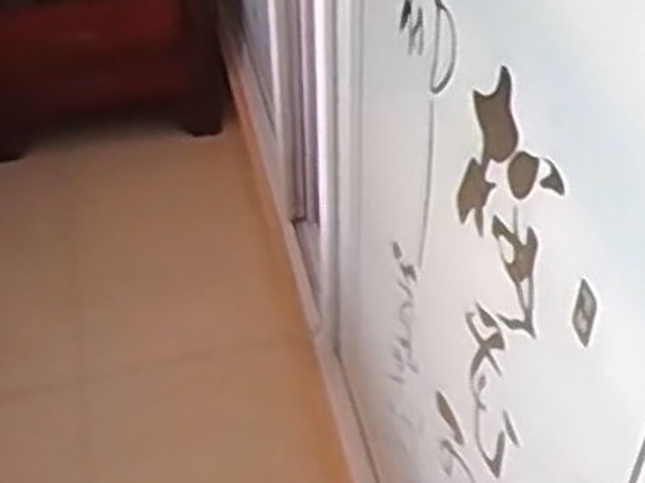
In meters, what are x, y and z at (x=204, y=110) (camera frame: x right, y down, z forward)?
(-0.198, -0.220, 1.798)

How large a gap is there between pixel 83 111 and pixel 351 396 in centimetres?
70.4

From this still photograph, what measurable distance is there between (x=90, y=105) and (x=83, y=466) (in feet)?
1.89

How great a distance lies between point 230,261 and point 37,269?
29.6cm

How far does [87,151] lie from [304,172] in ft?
1.42

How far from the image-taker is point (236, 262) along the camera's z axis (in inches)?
66.64

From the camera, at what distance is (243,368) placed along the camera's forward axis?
5.254ft

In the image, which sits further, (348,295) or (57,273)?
(57,273)

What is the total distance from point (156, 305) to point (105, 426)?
7.79 inches

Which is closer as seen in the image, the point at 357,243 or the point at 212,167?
the point at 357,243

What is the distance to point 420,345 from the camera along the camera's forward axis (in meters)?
0.99

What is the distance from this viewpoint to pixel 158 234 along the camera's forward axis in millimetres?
1734

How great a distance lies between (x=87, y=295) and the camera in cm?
167.4

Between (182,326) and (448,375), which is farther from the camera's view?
(182,326)

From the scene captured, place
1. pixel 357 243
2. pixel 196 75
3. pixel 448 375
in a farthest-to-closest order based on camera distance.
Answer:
pixel 196 75 > pixel 357 243 > pixel 448 375

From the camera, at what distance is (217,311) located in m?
1.64

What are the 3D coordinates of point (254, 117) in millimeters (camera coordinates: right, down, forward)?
(-106, -195, 1680)

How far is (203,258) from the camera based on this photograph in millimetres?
1712

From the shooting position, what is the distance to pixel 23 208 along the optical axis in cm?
173.4

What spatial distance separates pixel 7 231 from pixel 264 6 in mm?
553

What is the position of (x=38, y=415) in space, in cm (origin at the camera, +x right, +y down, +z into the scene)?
(-40.4, 24.7, 156.5)

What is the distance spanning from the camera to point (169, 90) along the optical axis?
5.852ft

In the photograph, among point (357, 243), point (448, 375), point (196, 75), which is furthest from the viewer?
point (196, 75)
